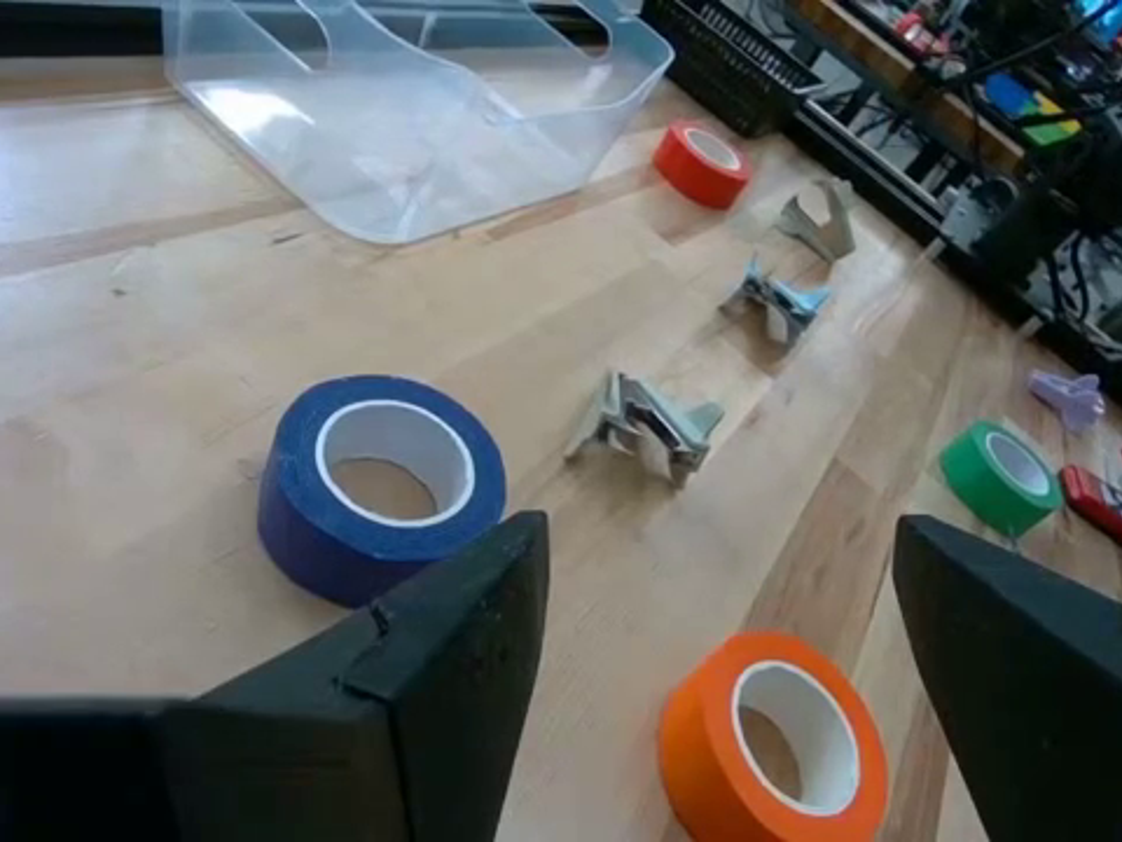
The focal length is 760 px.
> To make the orange-red tape roll located at (772,730) bump the green tape roll located at (1001,471) by a sideways shove, should the shove go rightward or leftward, as the camera sees it?
rightward
> A list sorted from nearest to farthest from the camera puts the orange-red tape roll located at (772,730) before the green tape roll located at (1001,471). Is that order wrong or correct?
correct
> A mislabeled point sits on the orange-red tape roll located at (772,730) although it was supposed to mark the green tape roll located at (1001,471). Is the mistake an offset to the right or left?
left
> If a sensor reports each object's distance from the lens in meters, which reading would be lower, the blue-purple tape roll located at (382,487) or the green tape roll located at (1001,471)?
the blue-purple tape roll
